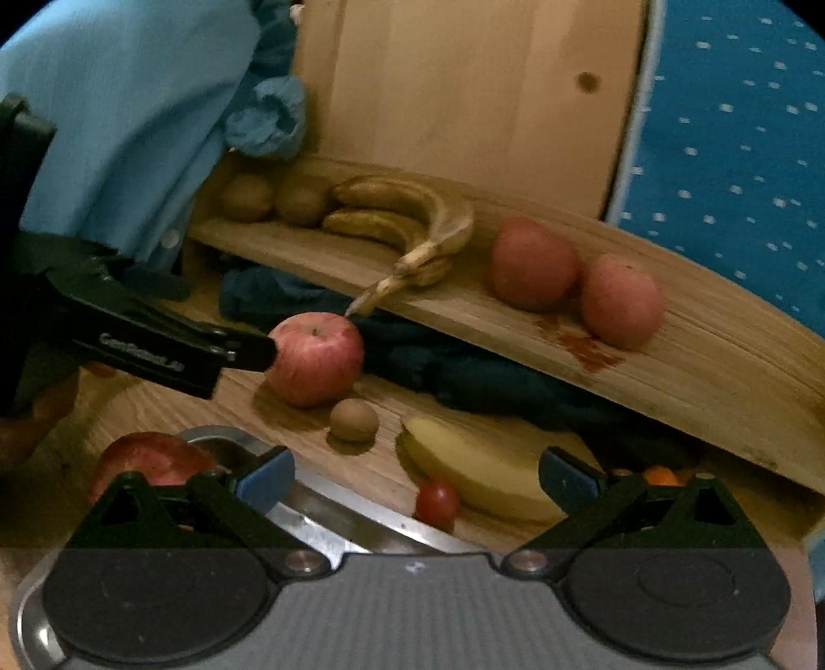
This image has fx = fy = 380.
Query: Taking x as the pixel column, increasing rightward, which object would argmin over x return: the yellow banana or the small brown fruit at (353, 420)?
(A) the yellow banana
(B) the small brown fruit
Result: (B) the small brown fruit
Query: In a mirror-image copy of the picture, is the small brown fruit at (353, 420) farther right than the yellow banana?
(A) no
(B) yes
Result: (B) yes
